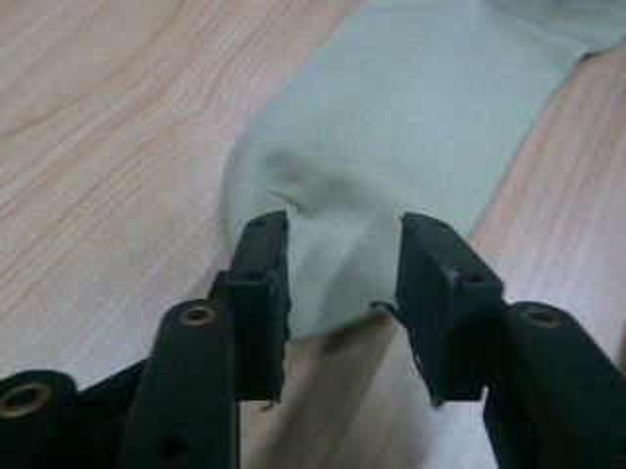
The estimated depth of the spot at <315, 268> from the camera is 0.10 m.
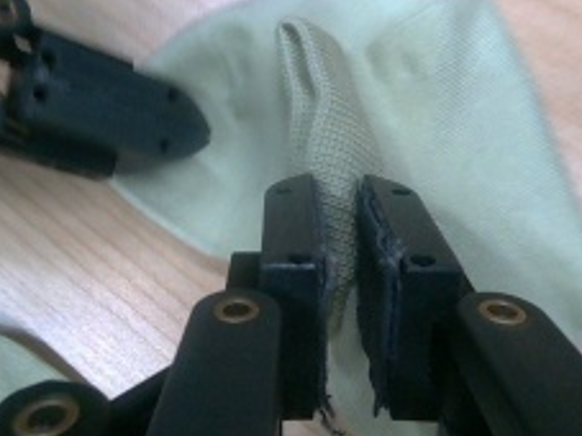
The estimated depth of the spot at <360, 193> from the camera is 0.10 m.
